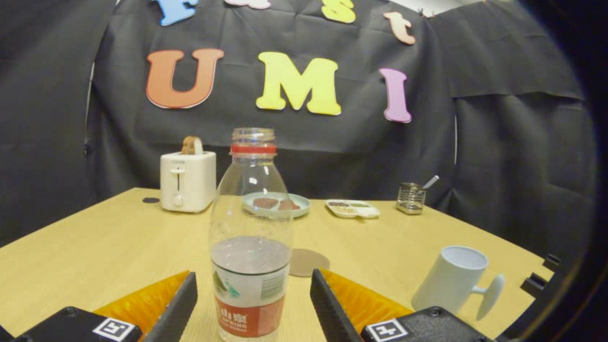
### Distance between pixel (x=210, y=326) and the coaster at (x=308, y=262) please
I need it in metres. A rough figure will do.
0.21 m

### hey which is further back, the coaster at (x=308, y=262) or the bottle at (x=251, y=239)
The coaster

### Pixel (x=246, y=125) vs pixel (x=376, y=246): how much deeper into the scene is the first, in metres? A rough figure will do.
0.39 m

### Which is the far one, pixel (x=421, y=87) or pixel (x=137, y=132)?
Pixel (x=421, y=87)

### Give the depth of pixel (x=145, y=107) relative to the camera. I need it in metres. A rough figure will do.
0.72 m

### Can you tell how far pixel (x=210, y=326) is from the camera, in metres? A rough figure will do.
0.18 m

